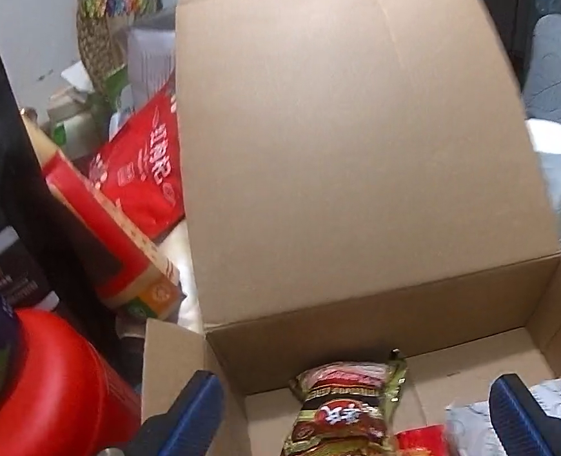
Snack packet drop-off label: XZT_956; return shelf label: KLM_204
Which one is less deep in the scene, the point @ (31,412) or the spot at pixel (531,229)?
The closer one is the point @ (31,412).

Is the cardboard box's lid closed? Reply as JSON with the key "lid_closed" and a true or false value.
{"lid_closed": false}

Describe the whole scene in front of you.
An open cardboard box with its lid raised holds a few packets, including a shiny snack packet and a whitish wrapper. To the left is a clutter of packaging and other items, much of it red. The dark tips of your gripper show at the bottom of the view.

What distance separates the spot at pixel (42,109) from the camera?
I'd say 18.1 inches.

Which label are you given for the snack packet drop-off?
The snack packet drop-off label is XZT_956.

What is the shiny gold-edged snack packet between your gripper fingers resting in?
An open cardboard box

